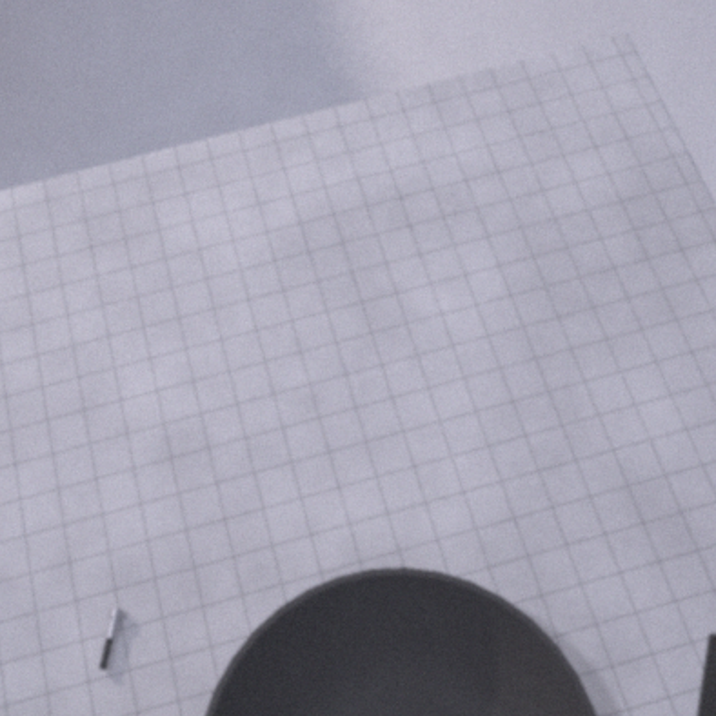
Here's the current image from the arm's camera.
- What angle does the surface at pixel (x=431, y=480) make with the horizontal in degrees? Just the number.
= 0
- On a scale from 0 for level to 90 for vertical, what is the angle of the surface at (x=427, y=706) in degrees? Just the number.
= 0
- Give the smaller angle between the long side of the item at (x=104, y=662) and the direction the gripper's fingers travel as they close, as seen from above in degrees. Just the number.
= 81
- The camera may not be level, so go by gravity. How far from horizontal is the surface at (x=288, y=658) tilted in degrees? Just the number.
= 49
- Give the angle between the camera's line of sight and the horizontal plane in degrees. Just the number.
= 65
